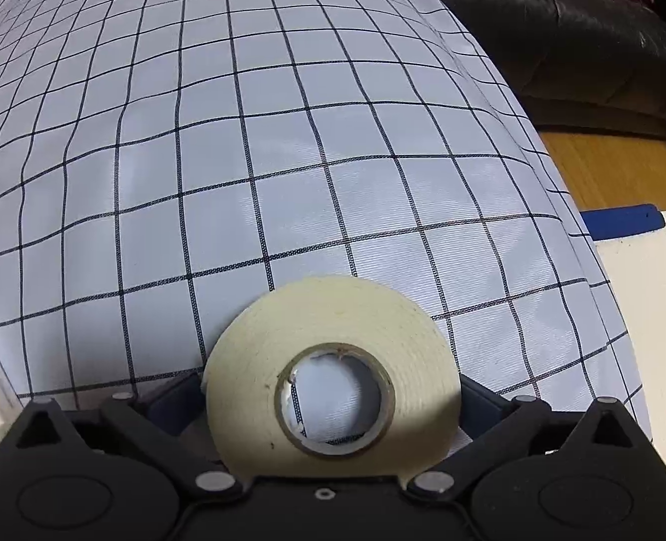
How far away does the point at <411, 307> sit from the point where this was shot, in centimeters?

11.4 centimeters.

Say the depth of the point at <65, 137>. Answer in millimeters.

164 millimeters.

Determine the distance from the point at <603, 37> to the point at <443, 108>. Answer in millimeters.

579 millimeters.

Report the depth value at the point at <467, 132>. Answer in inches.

7.5 inches.

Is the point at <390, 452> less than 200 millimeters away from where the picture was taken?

Yes.

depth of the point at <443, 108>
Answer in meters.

0.196 meters.

